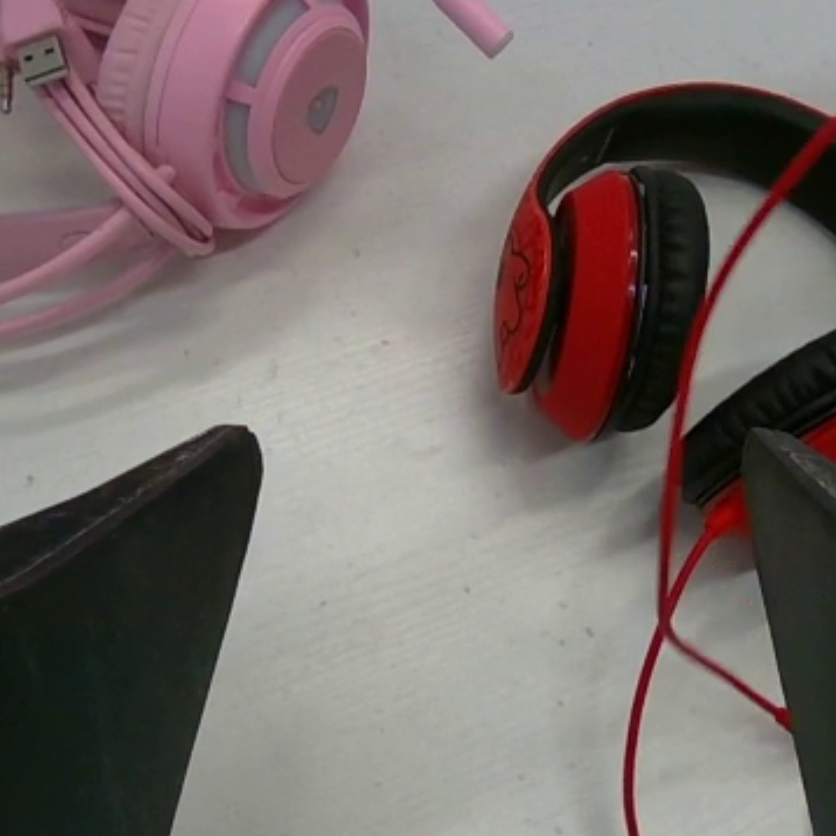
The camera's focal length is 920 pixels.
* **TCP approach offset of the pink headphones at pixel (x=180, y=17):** 6 in
